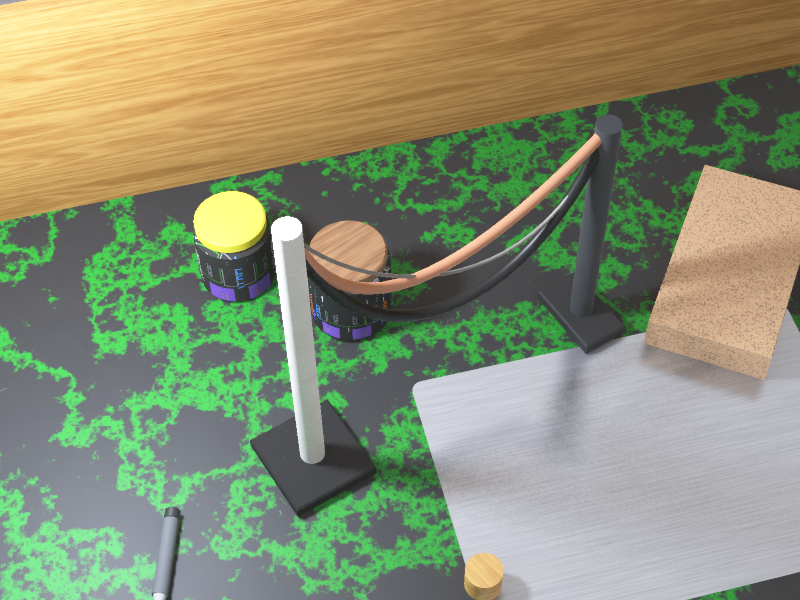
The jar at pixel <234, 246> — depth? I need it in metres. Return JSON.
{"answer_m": 1.54}
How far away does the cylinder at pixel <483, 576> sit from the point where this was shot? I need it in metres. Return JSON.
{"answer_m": 1.39}
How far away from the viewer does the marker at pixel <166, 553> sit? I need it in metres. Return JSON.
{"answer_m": 1.42}
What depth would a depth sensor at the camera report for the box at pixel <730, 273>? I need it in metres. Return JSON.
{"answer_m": 1.58}
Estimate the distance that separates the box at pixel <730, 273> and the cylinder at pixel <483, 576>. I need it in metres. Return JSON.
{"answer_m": 0.45}
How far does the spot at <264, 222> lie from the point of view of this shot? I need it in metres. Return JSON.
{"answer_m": 1.56}
